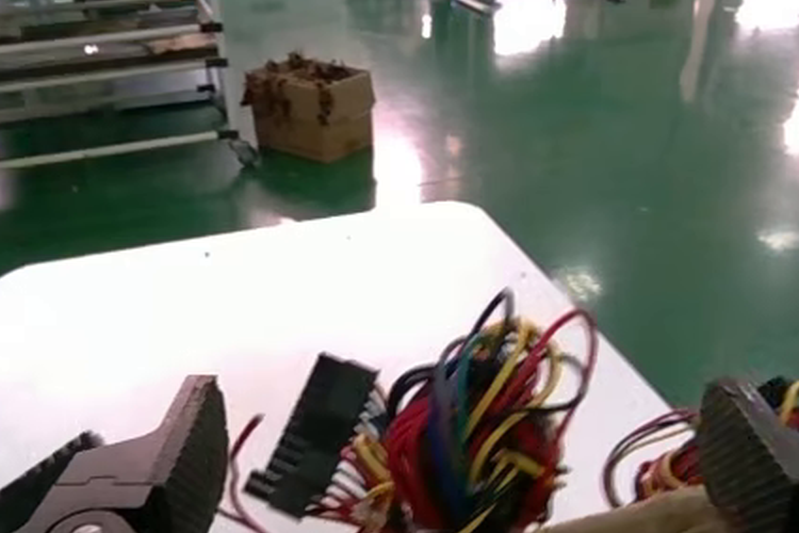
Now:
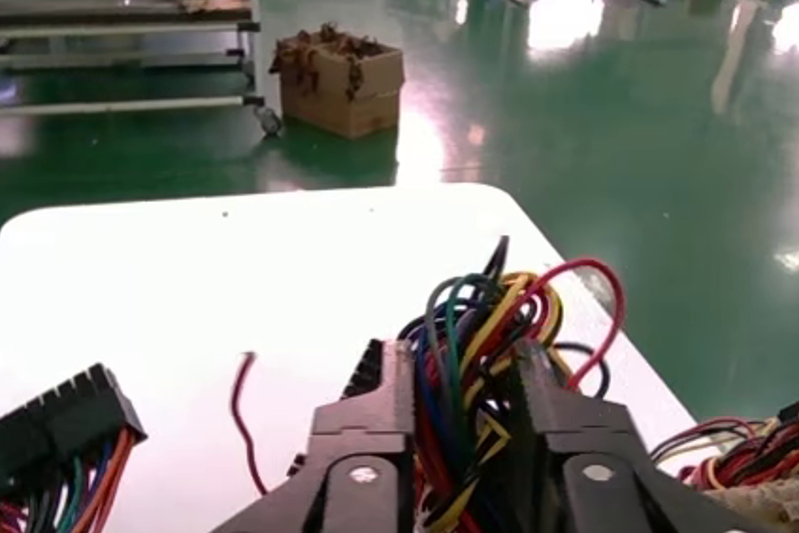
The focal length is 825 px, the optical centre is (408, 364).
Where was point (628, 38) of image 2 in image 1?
[592, 37]
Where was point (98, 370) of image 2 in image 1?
[88, 436]
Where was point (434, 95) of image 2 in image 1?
[406, 111]
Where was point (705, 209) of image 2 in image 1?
[683, 200]
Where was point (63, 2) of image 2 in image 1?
[31, 56]
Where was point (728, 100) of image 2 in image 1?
[697, 89]
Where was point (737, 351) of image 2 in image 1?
[726, 337]
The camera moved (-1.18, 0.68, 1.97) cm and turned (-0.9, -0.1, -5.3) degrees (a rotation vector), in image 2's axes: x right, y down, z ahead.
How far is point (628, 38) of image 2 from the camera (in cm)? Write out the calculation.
Match in image 1: (592, 37)
Lens distortion: small
Without the rotation = (592, 37) rotated by (0.9, 0.1, 5.3) degrees = (625, 40)
Disparity in x = 625 − 628 = -3 px, too small to triangulate
Depth ≈ 423.1 cm
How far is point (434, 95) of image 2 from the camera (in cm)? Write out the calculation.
Match in image 1: (406, 111)
Lens distortion: small
Without the rotation = (406, 111) rotated by (0.9, 0.1, 5.3) degrees = (432, 98)
Disparity in y = 98 − 95 = 3 px, too small to triangulate
Depth ≈ 338.2 cm
